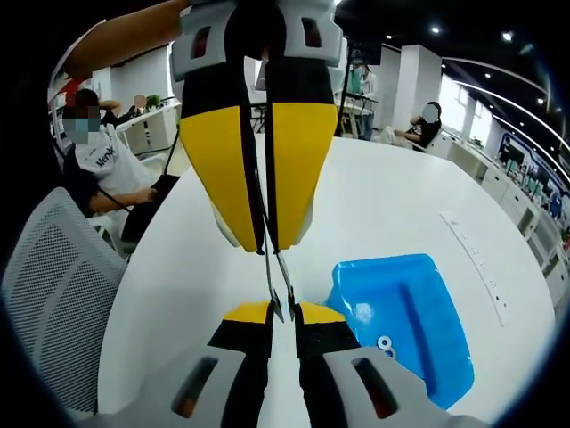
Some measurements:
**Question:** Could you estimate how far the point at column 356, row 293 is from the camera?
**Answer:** 0.184 metres

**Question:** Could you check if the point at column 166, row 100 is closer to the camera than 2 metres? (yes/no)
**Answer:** no

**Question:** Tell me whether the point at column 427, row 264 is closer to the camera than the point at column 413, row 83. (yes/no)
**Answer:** yes

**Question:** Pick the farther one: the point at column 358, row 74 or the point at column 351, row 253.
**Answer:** the point at column 358, row 74

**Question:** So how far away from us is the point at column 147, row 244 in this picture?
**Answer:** 0.220 metres

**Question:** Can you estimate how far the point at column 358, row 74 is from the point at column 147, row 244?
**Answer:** 2.129 metres

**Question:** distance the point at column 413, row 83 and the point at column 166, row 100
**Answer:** 5.301 metres

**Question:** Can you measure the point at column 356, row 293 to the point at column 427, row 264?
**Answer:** 0.088 metres

